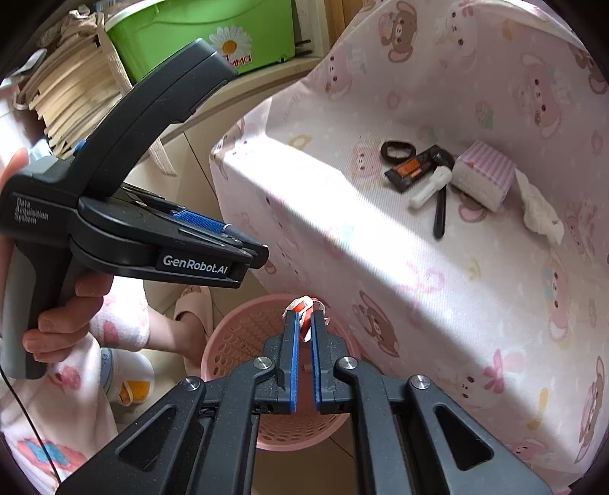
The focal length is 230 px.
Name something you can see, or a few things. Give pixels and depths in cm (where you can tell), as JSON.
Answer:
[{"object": "crumpled tissue", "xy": [541, 213]}, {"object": "red-and-white scrap", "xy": [305, 307], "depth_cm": 13.3}]

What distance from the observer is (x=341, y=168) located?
0.197m

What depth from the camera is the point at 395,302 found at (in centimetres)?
13.4

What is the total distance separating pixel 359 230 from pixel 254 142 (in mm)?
173

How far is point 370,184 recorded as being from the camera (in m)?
0.182

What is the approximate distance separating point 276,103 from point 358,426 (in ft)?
1.007

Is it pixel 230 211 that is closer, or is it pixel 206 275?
pixel 206 275

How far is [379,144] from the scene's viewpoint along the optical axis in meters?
0.214

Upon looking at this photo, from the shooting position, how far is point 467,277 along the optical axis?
0.127 metres

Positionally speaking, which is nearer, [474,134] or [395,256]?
[395,256]

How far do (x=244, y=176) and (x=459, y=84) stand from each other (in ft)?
0.856

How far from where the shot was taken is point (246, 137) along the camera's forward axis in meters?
0.250

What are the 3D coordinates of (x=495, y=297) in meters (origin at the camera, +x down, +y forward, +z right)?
(0.027, 0.115, 0.126)

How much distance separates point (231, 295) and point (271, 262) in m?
0.284

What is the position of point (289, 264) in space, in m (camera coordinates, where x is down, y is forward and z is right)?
(0.011, 0.337, -0.022)

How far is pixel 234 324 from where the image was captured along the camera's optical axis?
370 millimetres

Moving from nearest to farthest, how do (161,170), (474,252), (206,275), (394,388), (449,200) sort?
(394,388)
(206,275)
(474,252)
(449,200)
(161,170)

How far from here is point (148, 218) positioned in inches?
3.11
